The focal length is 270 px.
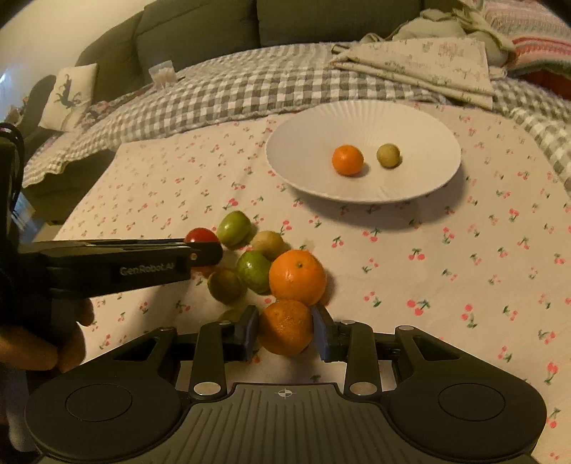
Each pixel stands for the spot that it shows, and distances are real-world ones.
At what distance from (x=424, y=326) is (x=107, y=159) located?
29.75 inches

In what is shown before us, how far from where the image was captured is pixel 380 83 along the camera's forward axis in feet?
1.193

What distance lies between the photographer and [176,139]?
46.7 centimetres

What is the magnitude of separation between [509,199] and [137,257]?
1.060 ft

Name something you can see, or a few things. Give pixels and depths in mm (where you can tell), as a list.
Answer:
- yellow-green fruit (388,155): 261 mm
- small orange (285,327): 125 mm
- green sofa (199,38): 752 mm
- white ribbed plate (420,143): 263 mm
- tomato (199,235)
- larger orange (297,277): 181 mm

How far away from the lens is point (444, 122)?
0.301m

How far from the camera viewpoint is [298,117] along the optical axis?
0.318m

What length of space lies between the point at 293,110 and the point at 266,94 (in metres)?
0.064

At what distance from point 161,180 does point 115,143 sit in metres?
0.312

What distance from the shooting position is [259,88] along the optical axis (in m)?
0.419

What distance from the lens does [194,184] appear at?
1.118 ft

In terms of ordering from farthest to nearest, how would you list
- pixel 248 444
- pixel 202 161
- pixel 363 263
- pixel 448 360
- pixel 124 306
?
pixel 202 161 > pixel 124 306 > pixel 363 263 > pixel 448 360 > pixel 248 444

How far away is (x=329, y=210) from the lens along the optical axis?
25.4cm

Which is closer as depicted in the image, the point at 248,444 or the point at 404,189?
the point at 248,444

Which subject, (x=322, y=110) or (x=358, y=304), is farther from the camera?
(x=322, y=110)

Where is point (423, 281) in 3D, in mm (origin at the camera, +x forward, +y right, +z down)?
(186, 106, 26)

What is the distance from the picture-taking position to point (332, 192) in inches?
9.24

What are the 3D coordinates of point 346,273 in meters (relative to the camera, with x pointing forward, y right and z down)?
(0.206, 0.048, 0.021)
